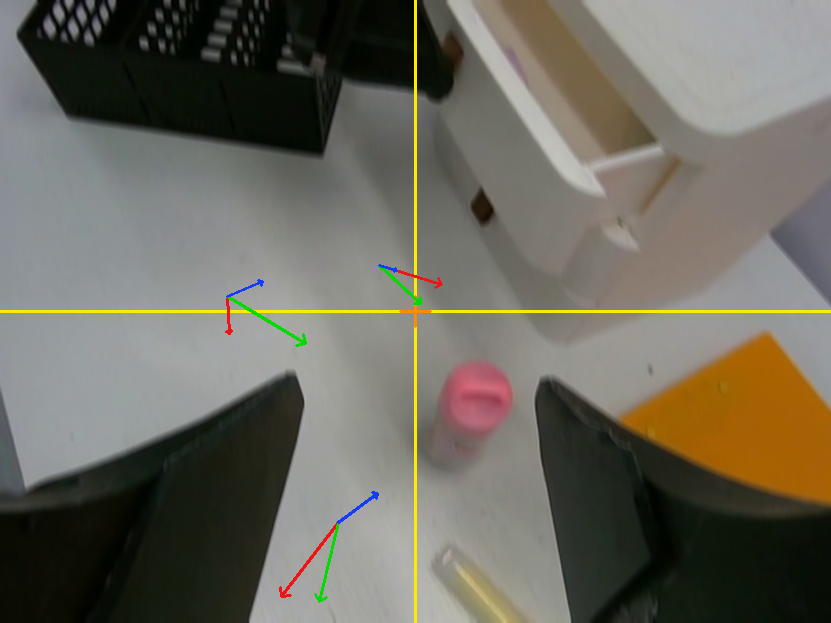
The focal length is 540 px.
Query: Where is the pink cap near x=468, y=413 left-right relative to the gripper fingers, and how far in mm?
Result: 22 millimetres right, approximately.
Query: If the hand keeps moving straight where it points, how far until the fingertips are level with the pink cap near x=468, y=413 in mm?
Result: Roughly 80 millimetres.
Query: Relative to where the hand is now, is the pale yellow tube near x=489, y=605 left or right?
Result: The answer is right.
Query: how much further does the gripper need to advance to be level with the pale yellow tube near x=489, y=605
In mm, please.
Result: 5 millimetres or so.
